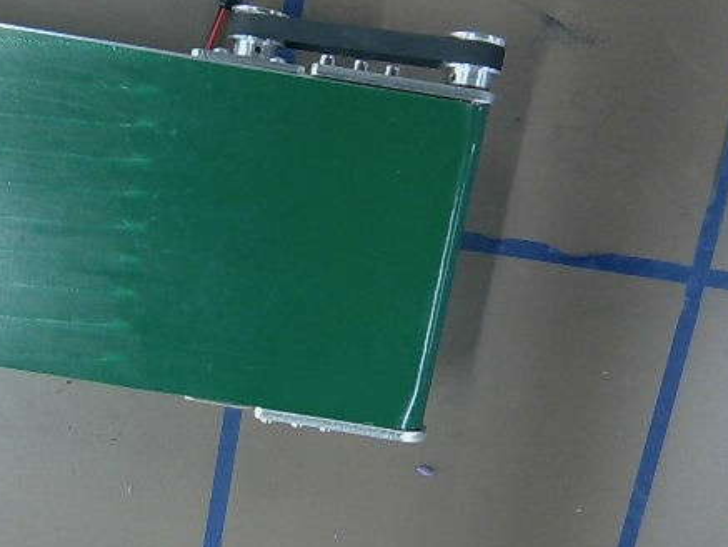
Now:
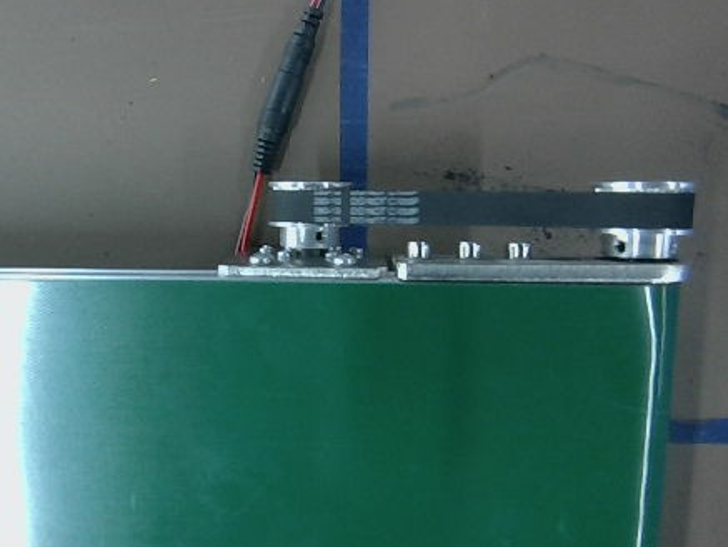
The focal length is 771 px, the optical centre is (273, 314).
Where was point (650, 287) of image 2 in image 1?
[469, 105]
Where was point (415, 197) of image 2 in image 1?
[331, 27]
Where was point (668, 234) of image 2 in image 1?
[486, 70]
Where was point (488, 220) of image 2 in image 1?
[376, 48]
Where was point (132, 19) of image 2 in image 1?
out of view
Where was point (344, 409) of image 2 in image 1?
[262, 160]
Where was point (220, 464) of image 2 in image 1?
[173, 188]
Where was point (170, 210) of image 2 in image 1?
[152, 27]
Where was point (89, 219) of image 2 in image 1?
[89, 23]
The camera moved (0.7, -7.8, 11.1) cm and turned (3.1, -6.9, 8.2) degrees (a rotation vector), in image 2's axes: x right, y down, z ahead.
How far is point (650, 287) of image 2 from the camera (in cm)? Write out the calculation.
Same point in image 1: (469, 105)
Lens distortion: small
Corrected for the turn = (469, 105) rotated by (-3.1, 6.9, -8.2) degrees = (537, 109)
Shift in y = 109 - 287 = -178 px
Pixels from centre = 109 - 314 = -205 px
Depth = (focal length × move down - pixels from centre × move ahead) / shift = (771 × (-7.8) - (-205) × 11.1) / (-178) = (-6013.8 - (-2275.5)) / (-178) = -3738.3 / (-178) = 21.0 cm
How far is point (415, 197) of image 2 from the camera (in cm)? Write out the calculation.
Same point in image 1: (331, 27)
Lens distortion: small
Corrected for the turn = (331, 27) rotated by (-3.1, 6.9, -8.2) degrees = (385, 58)
Shift in y = 58 - 197 = -139 px
Pixels from centre = 58 - 314 = -256 px
Depth = (focal length × move down - pixels from centre × move ahead) / shift = (771 × (-7.8) - (-256) × 11.1) / (-139) = (-6013.8 - (-2841.6)) / (-139) = -3172.2 / (-139) = 22.8 cm
